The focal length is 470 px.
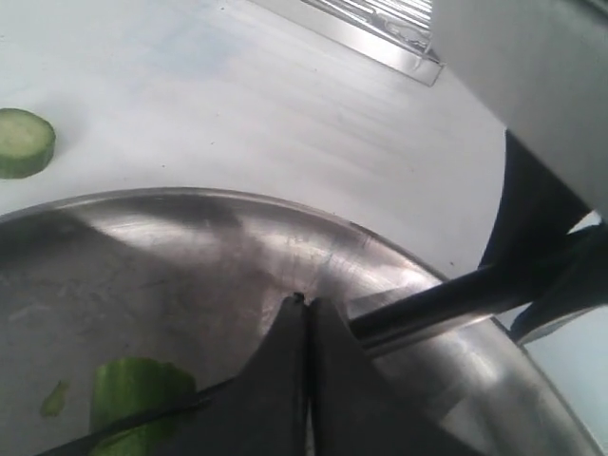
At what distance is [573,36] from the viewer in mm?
58

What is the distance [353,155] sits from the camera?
236 mm

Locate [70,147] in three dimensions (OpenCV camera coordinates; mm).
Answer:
(-95, -24, 194)

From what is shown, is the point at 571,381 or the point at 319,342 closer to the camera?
the point at 319,342

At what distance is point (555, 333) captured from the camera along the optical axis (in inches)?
7.84

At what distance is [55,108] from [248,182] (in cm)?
9.0

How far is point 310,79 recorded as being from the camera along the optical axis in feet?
0.880

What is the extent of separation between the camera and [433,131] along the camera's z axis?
26.7cm

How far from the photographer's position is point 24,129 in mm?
180

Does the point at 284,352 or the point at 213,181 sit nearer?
the point at 284,352

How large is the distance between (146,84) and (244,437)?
204 mm

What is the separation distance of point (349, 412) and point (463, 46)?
6.0 centimetres

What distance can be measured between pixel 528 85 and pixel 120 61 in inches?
8.54

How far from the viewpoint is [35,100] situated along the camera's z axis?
20.6 cm

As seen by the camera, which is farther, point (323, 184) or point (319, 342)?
point (323, 184)

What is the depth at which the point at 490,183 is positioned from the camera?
0.819 feet

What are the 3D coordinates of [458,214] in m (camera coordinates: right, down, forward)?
(0.076, 0.004, 0.228)

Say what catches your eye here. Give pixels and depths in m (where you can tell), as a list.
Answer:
- green vegetable (138, 389)
- knife (427, 304)
- round green slice (21, 142): 0.176 m
- plate (191, 257)
